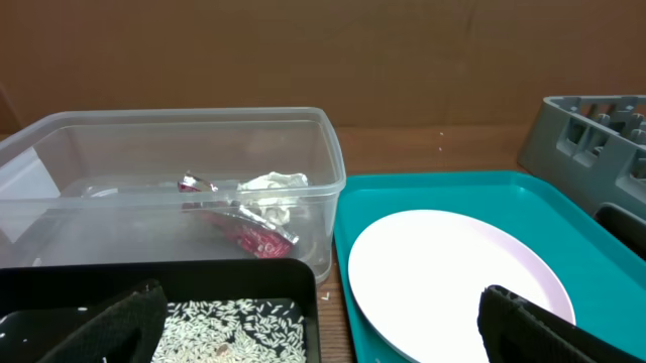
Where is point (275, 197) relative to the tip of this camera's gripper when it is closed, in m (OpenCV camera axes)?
(-0.036, -0.023, 0.151)

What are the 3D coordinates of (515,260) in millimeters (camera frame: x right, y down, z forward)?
(183, 75, 312)

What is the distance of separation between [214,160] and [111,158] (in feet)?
0.404

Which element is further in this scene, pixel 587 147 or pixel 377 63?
pixel 377 63

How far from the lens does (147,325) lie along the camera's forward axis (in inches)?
3.40

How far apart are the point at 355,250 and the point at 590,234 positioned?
10.89 inches

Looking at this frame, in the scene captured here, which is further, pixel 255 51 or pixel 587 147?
pixel 255 51

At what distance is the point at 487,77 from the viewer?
0.602 metres

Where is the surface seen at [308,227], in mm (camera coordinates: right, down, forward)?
(-13, 37, 268)

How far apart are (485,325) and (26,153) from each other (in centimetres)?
41.7

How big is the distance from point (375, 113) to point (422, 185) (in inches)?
8.68

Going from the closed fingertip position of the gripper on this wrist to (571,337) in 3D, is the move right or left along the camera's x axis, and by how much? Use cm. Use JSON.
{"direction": "right", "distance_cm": 5.0}

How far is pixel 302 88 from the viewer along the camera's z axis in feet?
1.899

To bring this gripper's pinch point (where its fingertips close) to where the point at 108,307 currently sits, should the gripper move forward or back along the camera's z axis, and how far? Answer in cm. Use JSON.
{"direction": "back", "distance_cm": 2.2}

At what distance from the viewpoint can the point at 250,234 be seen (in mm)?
264

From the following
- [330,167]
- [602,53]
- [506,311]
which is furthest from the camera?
[602,53]

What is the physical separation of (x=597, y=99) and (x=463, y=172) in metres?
0.249

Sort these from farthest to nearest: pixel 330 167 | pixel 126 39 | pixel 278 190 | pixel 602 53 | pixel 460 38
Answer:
pixel 602 53 > pixel 460 38 > pixel 126 39 > pixel 330 167 > pixel 278 190

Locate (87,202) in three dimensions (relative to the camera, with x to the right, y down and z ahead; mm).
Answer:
(-171, 14, 235)

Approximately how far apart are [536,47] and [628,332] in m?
0.498

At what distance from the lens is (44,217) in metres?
0.238

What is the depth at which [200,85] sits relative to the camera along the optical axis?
0.560 metres

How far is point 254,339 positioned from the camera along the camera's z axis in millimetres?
256

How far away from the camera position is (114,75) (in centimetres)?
54.0

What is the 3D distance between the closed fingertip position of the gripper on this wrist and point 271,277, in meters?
0.193

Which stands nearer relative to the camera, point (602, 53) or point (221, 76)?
point (221, 76)

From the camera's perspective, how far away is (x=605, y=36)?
585mm
